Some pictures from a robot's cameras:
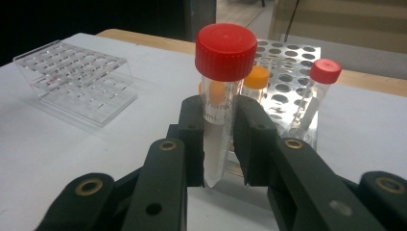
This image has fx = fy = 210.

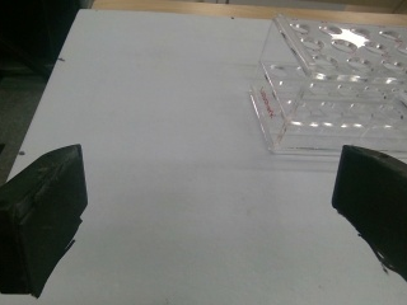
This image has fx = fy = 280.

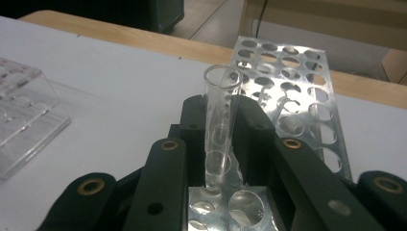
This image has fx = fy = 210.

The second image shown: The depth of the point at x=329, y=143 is 9.0 inches.
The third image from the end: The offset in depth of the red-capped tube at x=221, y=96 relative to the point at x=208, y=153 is -0.9 inches.
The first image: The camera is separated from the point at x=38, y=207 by 8.6 inches.
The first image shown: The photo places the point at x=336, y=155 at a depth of 10.3 inches.
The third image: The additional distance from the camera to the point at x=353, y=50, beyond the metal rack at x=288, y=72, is 65.8 inches.
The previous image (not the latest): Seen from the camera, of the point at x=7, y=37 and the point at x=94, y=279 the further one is the point at x=7, y=37.
